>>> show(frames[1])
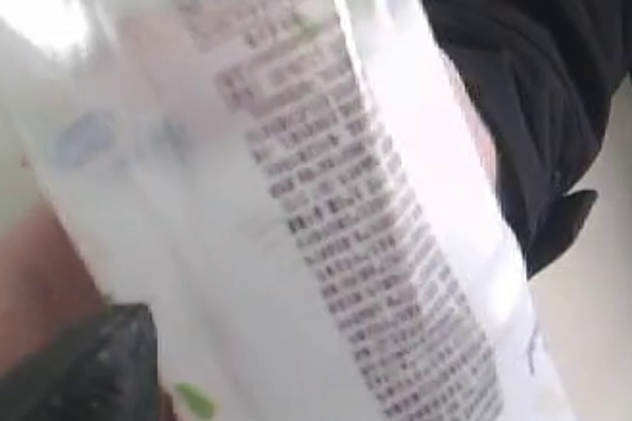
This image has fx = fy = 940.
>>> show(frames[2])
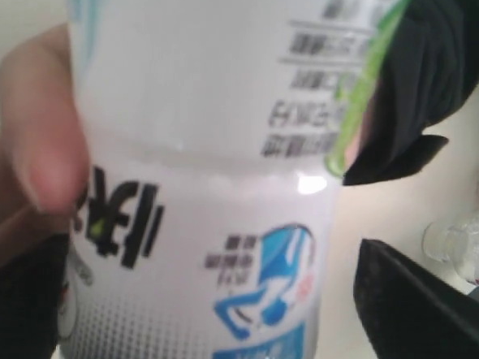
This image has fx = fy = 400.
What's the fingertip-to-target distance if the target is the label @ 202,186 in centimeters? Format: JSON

{"value_cm": 5.6}

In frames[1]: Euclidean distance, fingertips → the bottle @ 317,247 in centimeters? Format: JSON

{"value_cm": 2.5}

